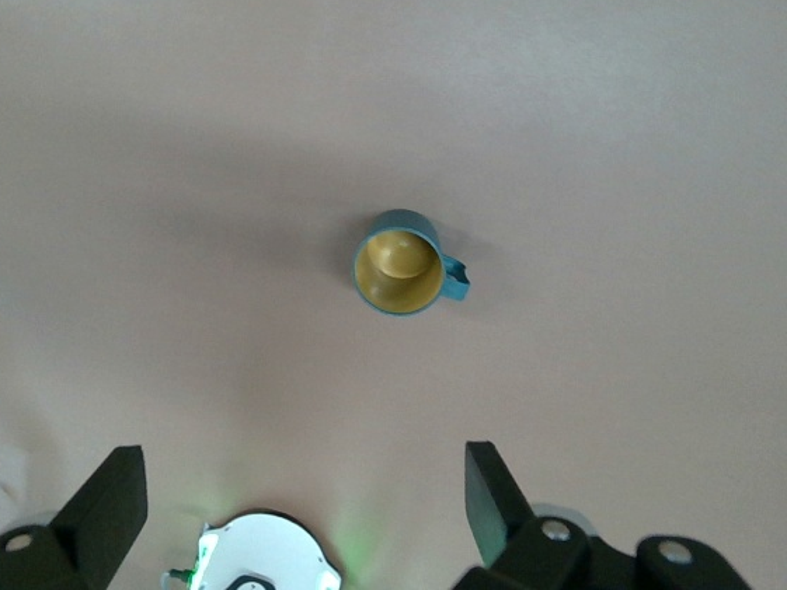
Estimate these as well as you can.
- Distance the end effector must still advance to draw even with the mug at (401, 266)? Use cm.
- 39.3 cm more.
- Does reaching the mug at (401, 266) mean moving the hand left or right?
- The answer is right.
